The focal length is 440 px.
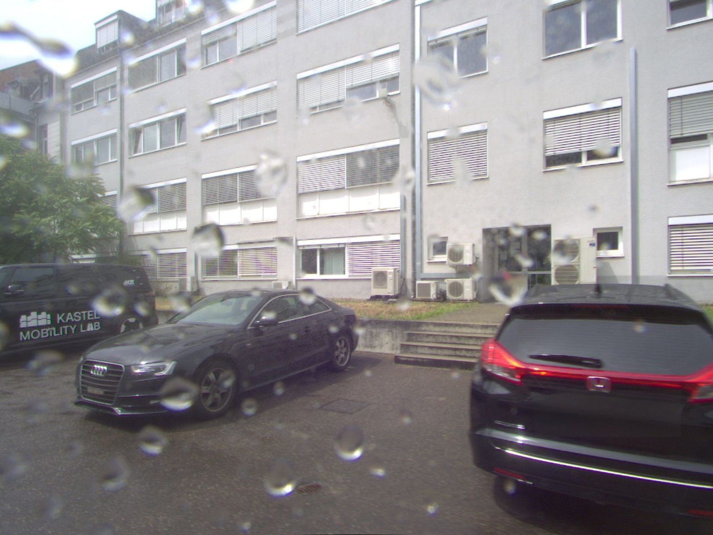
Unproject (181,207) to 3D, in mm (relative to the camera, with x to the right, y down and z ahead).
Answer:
(-8092, -2650, 20210)

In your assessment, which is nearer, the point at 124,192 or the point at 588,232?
the point at 588,232

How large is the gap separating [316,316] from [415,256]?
26.2 ft

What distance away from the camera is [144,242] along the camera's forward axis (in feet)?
69.8

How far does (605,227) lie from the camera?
1169 centimetres

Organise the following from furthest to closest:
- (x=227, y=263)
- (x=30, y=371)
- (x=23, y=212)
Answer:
(x=227, y=263)
(x=23, y=212)
(x=30, y=371)

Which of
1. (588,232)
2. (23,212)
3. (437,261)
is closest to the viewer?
(588,232)

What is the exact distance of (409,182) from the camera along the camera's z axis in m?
14.5

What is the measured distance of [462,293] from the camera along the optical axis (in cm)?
1305

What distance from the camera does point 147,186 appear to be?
2125cm

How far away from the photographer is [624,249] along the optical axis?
11571 mm

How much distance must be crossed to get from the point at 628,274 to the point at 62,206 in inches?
809

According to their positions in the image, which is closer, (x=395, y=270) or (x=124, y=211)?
(x=395, y=270)

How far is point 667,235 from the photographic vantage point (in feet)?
36.2

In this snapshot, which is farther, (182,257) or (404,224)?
(182,257)

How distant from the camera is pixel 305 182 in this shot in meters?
16.6

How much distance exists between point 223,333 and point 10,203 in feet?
58.9

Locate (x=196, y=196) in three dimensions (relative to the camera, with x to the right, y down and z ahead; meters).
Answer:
(-7.15, -3.04, 19.54)

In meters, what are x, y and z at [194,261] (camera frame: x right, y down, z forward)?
(-7.30, -0.27, 19.57)

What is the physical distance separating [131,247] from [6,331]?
14816 mm

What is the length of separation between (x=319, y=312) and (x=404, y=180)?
28.6ft

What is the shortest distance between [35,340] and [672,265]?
47.3ft

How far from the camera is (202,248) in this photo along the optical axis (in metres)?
19.3
